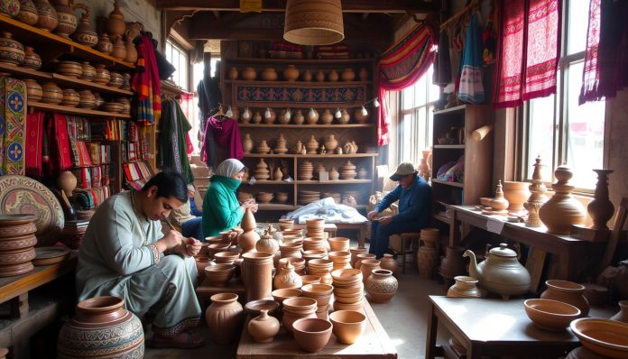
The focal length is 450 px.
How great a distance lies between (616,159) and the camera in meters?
2.84

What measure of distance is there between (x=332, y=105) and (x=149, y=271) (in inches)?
208

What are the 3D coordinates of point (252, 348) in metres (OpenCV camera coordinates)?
(-0.28, 0.77, 2.07)

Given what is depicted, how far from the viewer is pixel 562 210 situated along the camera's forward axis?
2.81m

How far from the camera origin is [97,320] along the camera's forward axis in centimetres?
217

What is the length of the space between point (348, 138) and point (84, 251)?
18.5ft

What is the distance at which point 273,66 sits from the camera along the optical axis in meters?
7.69

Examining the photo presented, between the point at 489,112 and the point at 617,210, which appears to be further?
the point at 489,112

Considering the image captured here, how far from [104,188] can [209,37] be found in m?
3.79

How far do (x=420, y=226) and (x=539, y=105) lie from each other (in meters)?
1.81

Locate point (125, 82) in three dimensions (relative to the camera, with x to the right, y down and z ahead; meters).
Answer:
(-1.95, -1.00, 4.70)

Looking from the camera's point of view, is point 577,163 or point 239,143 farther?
point 239,143

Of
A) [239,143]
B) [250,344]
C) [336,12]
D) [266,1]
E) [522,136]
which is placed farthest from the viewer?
[239,143]

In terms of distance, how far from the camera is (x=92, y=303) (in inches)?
90.8

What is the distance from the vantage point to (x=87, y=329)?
2.13 meters

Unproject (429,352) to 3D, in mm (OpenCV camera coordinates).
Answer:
(667, 993, 2613)

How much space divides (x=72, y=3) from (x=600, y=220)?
4322 millimetres

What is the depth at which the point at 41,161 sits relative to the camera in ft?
11.9

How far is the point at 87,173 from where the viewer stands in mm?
4262

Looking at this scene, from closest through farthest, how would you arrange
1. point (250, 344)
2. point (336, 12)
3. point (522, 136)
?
1. point (250, 344)
2. point (336, 12)
3. point (522, 136)

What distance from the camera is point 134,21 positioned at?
5.47 meters

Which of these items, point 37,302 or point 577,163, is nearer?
point 37,302

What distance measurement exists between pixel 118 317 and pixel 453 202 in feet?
12.3
